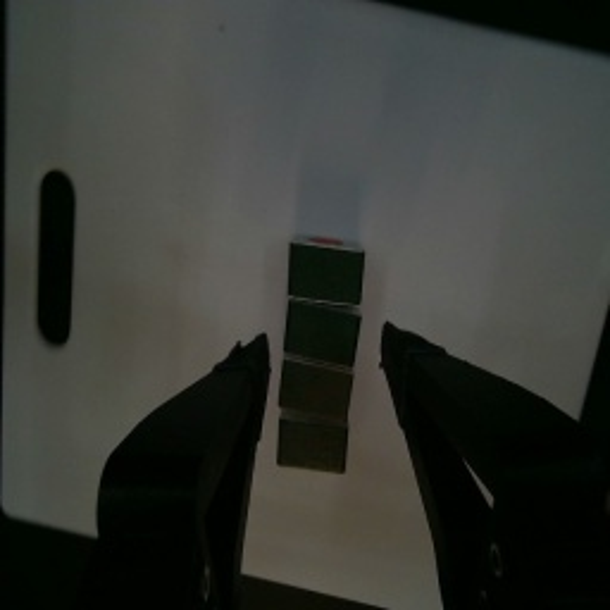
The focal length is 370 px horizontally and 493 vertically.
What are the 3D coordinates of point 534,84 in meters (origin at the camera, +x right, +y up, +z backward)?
(0.114, 0.083, -0.185)

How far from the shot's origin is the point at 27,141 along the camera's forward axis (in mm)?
194

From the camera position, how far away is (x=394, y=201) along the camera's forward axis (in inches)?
7.72

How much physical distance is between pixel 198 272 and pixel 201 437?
0.133 meters

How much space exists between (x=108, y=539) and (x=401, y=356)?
0.290 feet

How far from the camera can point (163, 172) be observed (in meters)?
0.196

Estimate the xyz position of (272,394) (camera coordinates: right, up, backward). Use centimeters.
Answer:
(-2.0, -3.7, -21.1)

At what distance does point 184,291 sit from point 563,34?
0.216m

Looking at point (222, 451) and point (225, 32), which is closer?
point (222, 451)

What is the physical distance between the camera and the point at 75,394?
21.3cm

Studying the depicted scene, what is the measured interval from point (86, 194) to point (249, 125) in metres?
0.091

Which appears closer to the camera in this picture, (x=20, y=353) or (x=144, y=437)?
(x=144, y=437)

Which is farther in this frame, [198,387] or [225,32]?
[225,32]

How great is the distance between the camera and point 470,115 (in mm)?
189

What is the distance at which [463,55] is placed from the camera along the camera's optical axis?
0.185m

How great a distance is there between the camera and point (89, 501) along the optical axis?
22.3cm

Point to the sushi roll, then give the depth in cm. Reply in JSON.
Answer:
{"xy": [318, 358], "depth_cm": 17.8}

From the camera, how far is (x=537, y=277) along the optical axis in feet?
0.651
